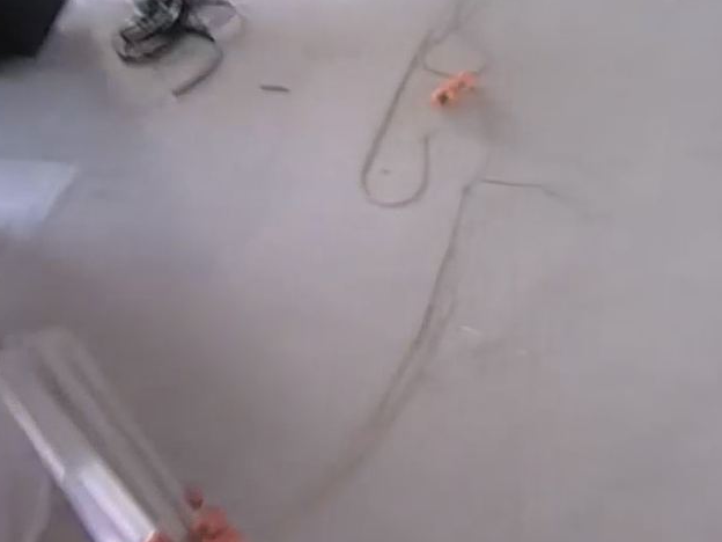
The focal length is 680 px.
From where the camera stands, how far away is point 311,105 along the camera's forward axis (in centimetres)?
248.7

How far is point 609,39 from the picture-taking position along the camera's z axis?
8.707 ft

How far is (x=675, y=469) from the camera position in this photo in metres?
1.541

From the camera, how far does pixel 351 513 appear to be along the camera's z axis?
1.610 m

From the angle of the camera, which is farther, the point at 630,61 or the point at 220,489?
the point at 630,61

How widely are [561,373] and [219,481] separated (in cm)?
88.1

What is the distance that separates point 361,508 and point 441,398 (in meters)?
0.339

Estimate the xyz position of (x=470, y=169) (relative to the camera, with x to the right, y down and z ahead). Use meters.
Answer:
(0.389, -0.351, 2.354)

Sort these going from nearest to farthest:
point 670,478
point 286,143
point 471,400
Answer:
point 670,478 < point 471,400 < point 286,143

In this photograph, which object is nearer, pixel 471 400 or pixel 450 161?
pixel 471 400

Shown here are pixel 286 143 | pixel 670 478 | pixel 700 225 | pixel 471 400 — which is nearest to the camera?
pixel 670 478

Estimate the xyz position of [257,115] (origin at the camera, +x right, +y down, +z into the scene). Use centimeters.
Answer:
(-36.8, -56.9, 254.7)

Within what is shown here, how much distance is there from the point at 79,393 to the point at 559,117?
7.477ft

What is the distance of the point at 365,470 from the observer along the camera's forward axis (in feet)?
5.414

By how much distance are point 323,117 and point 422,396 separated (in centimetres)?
116.4

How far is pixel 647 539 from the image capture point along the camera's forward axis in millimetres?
1520

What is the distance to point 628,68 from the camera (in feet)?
8.331

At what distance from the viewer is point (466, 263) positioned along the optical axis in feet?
6.687

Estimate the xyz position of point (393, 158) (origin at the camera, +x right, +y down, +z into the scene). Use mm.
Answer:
(124, -388, 2359)

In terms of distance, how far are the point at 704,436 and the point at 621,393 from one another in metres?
0.208

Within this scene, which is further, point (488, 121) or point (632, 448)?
point (488, 121)

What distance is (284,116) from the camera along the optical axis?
2.517 m

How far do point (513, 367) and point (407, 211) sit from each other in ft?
2.237
